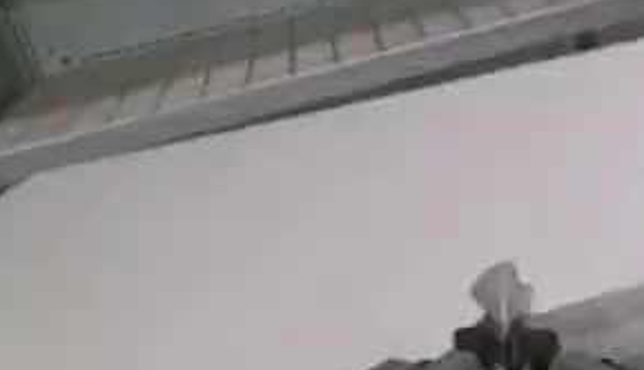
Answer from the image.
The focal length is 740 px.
range to the surface at x=397, y=157:
18.6 in
measured distance the surface at x=257, y=333 to the surface at x=43, y=123:
30.2 in
lens-to-surface at x=322, y=168 distance:
19.2 in
farther from camera (the surface at x=633, y=94 vs the surface at x=54, y=103):
The surface at x=54, y=103
farther from viewpoint the surface at x=43, y=123 vs the surface at x=257, y=333:
The surface at x=43, y=123
estimated 3D distance, the surface at x=54, y=103 to the surface at x=172, y=88:
7.9 in
